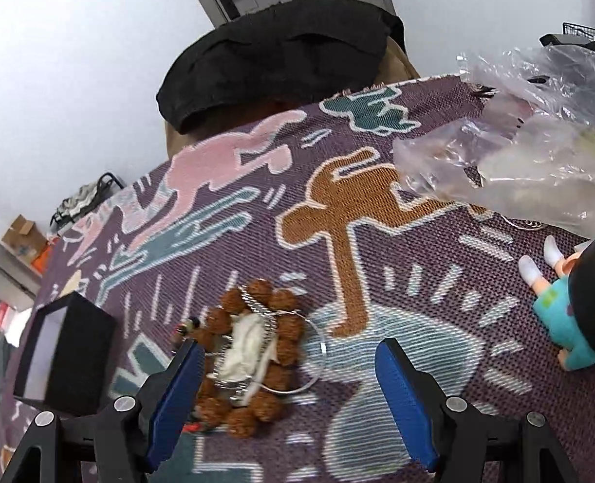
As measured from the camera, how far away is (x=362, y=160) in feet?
0.941

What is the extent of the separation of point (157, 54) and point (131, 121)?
0.440 metres

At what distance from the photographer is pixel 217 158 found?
38.7cm

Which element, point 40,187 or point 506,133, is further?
point 40,187

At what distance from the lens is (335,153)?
30.7 centimetres

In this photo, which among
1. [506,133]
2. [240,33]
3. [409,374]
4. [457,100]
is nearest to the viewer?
[409,374]

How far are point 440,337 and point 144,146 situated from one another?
1893 millimetres

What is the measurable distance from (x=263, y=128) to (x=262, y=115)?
0.233 meters

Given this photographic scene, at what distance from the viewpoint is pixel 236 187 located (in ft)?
1.109

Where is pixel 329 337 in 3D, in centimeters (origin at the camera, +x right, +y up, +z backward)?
(2.0, -6.1, -18.2)

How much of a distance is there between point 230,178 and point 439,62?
1.246m

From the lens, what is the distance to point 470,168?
18.9 cm

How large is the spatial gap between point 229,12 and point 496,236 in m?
1.568

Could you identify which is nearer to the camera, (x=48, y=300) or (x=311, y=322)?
(x=311, y=322)

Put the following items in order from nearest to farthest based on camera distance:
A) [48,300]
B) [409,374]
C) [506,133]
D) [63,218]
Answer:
[409,374]
[506,133]
[48,300]
[63,218]

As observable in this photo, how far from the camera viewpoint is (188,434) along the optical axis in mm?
166

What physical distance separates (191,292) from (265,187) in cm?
13.4

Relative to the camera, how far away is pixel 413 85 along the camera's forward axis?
0.336 m

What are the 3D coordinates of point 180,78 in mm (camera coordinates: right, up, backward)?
(-236, 344, -522)

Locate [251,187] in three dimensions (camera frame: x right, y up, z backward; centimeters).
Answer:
(-5.0, 6.0, -32.5)

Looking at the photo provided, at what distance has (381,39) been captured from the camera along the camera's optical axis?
0.430 meters

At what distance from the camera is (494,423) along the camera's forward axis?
61mm

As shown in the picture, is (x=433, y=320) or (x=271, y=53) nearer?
(x=433, y=320)
